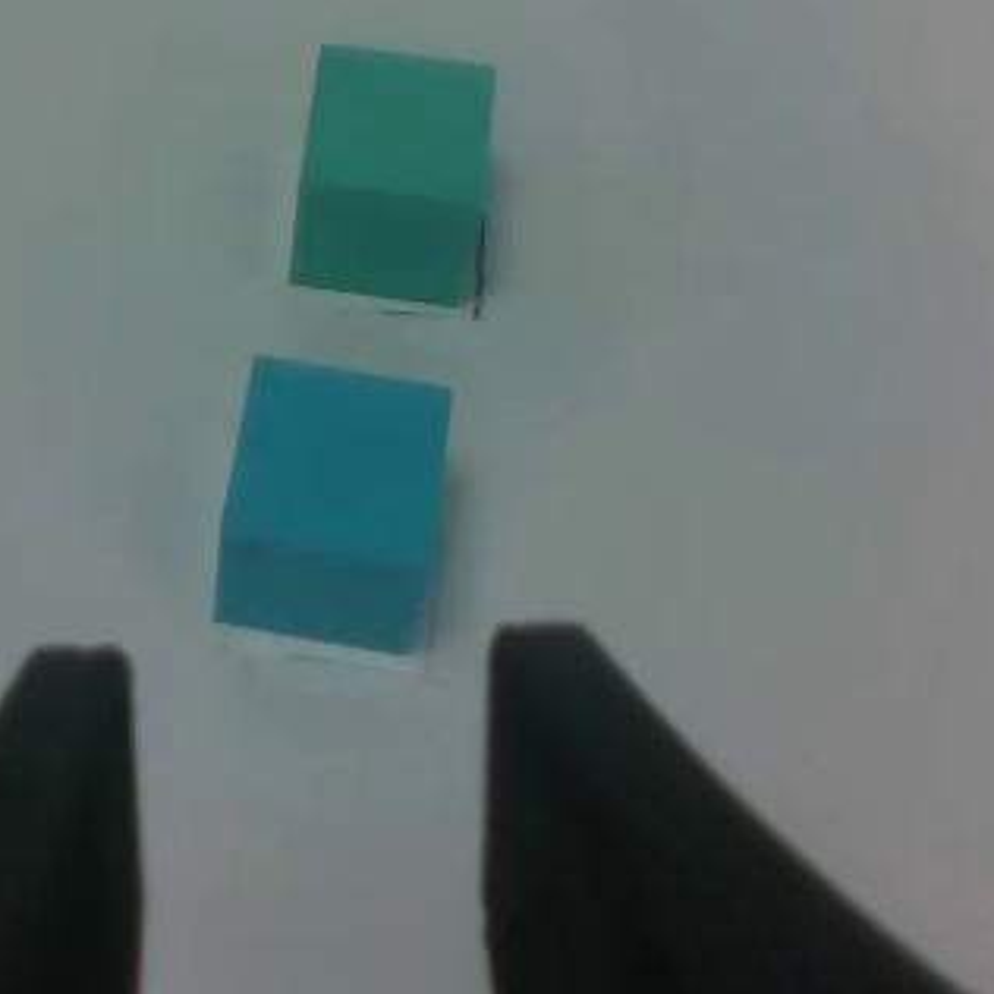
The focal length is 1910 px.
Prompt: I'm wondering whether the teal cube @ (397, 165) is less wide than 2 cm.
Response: No

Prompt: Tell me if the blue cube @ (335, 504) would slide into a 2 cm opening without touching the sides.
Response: No

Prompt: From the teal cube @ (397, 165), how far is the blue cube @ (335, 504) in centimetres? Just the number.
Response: 8.6

